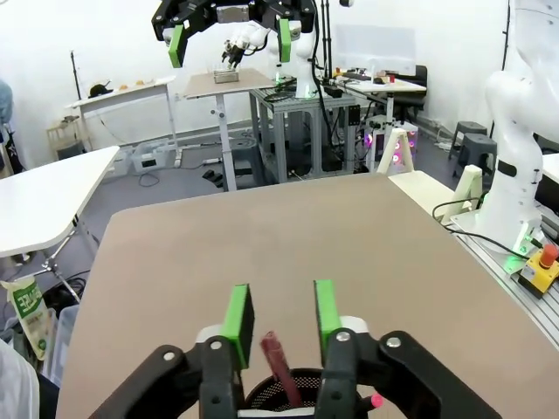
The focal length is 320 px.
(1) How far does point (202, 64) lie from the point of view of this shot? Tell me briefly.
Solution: The image puts point (202, 64) at a depth of 10.7 feet.
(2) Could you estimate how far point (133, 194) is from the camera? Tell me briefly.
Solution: From the lens, point (133, 194) is about 8.9 feet away.
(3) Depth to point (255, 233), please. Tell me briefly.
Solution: Looking through the camera, point (255, 233) is about 1.7 feet away.
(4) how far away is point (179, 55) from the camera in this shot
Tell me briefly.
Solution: Point (179, 55) appears at a camera distance of 0.8 feet.
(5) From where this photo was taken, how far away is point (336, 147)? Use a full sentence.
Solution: Seen from the camera, point (336, 147) lies at a depth of 8.2 feet.
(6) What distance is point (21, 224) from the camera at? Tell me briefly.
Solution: Judging by eye, point (21, 224) is 1.9 feet from the camera.
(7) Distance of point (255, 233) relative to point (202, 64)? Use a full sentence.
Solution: Measured in 3D, the distance from point (202, 64) to point (255, 233) is 11.0 feet.
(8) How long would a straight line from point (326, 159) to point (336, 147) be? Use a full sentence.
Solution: In the real scene, point (326, 159) and point (336, 147) are separated by 0.5 feet, point to point.
